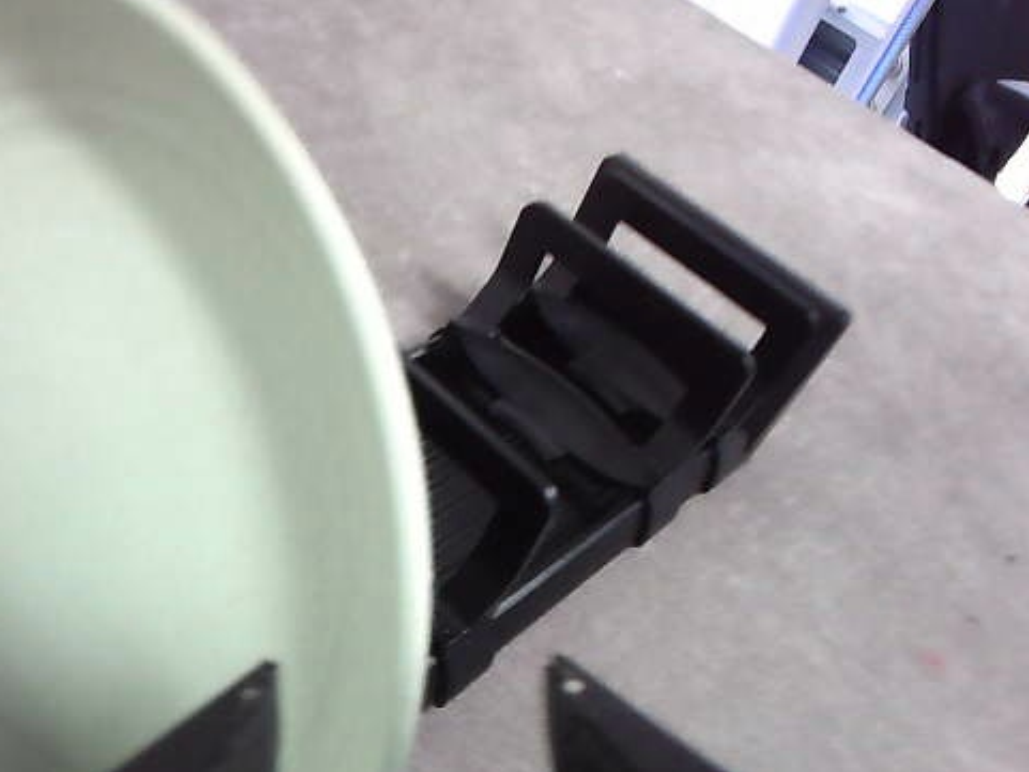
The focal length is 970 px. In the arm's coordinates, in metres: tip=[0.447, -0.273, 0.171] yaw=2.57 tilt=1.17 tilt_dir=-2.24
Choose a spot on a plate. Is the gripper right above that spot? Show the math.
Plate: at (71, 452)
Spot straight below the gripper: (405, 713)
Offset right in the picture: about -0.063 m
Offset up in the picture: about 0.068 m
Picture right, in the arm's axes = (cos(yaw), sin(yaw)) = (cos(2.57), sin(2.57)) = (-0.841, 0.541)
Picture up, in the arm's axes = (-sin(yaw), cos(yaw)) = (-0.541, -0.841)
Move = offset right * picture right + offset up * picture up = -0.063 * (-0.841, 0.541) + 0.068 * (-0.541, -0.841) = (0.016, -0.091) m
New position = tip + move = (0.447, -0.273) + (0.016, -0.091) = (0.463, -0.364) m
Distance to move = sqrt(0.016^2 + (-0.091)^2) = 0.092 m
Lined up (within 0.02 m)? 0.092 >= 0.02, so no
